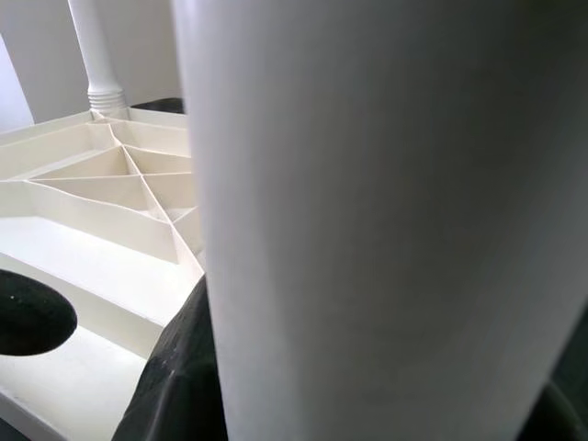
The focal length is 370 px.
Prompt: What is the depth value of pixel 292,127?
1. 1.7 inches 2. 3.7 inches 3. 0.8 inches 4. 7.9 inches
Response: 1. 1.7 inches

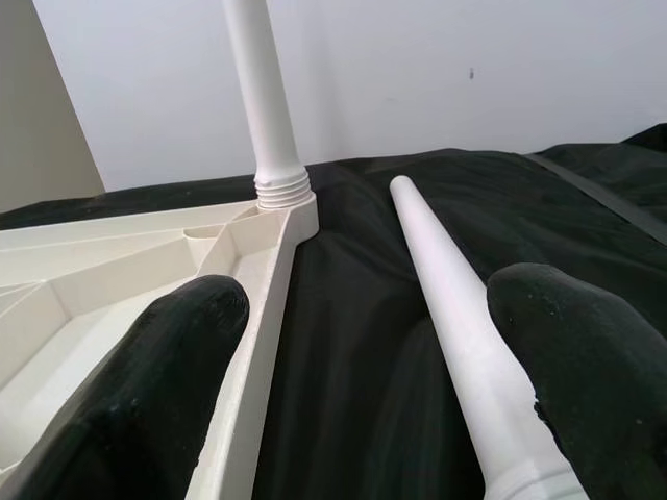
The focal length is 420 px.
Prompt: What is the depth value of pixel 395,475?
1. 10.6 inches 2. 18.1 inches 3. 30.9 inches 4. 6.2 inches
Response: 4. 6.2 inches

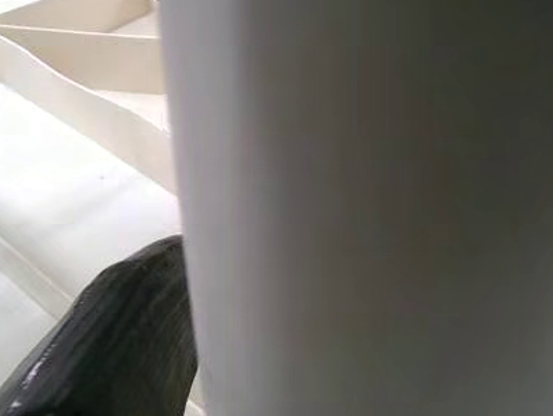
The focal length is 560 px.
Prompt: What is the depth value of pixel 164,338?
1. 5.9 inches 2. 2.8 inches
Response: 2. 2.8 inches

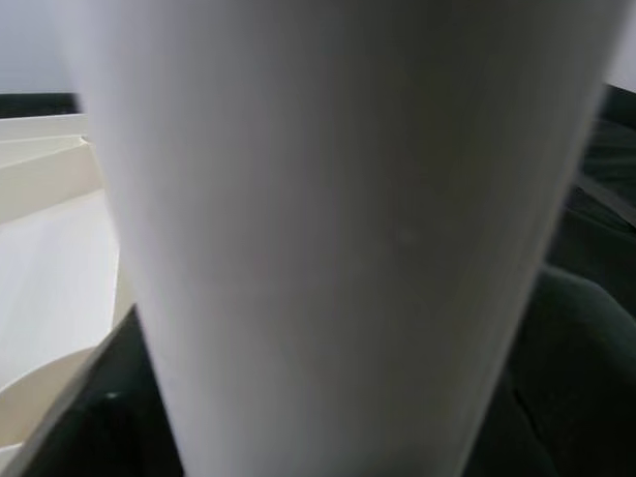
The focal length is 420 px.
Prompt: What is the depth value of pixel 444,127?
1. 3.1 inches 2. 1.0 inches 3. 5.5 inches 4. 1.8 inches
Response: 4. 1.8 inches

